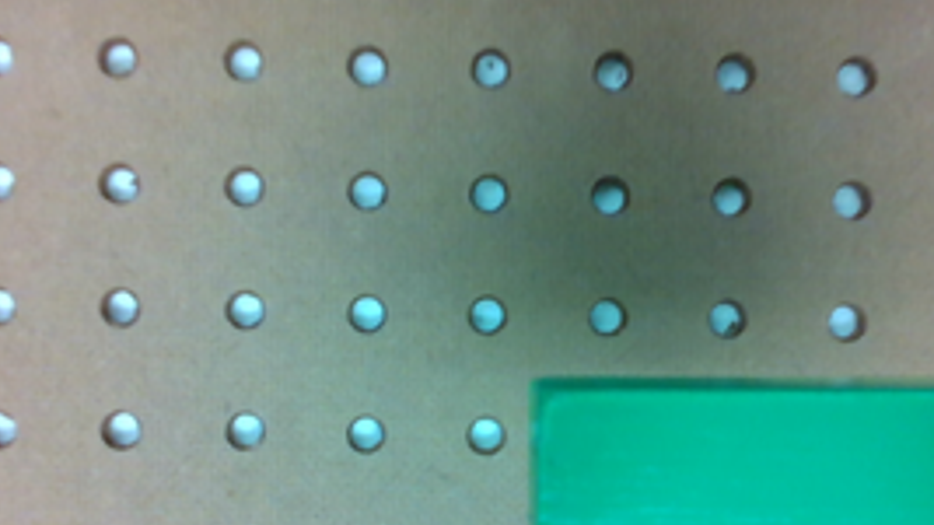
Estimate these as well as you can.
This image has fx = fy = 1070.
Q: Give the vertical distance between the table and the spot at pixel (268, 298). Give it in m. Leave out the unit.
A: 0.000
